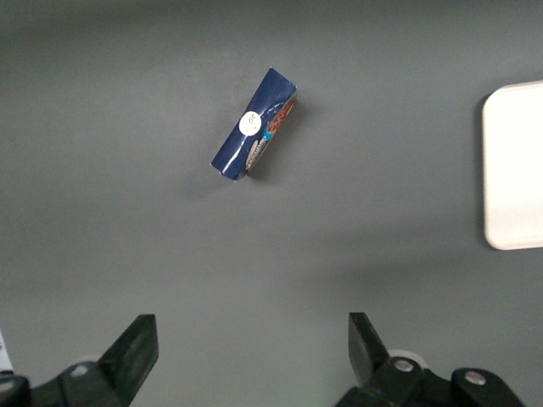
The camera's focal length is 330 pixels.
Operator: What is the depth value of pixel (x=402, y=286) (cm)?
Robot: Looks like 47.5 cm.
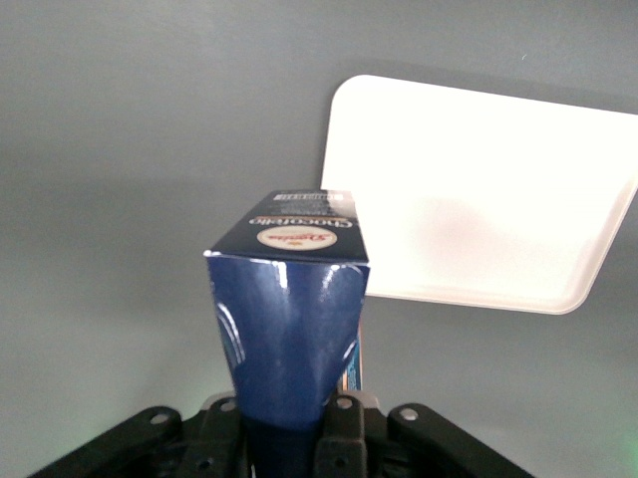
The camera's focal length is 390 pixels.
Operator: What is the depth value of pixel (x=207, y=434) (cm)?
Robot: Looks like 9.8 cm.
